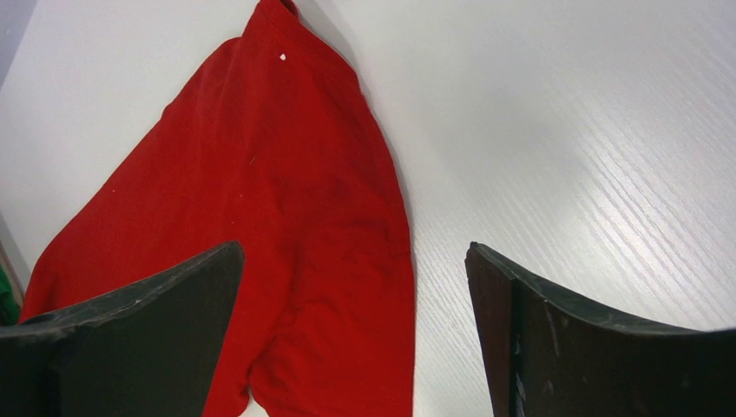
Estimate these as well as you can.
I need to move sideways to line up with the red t-shirt located at <259, 168>, and the move is 7.5 cm to the left.
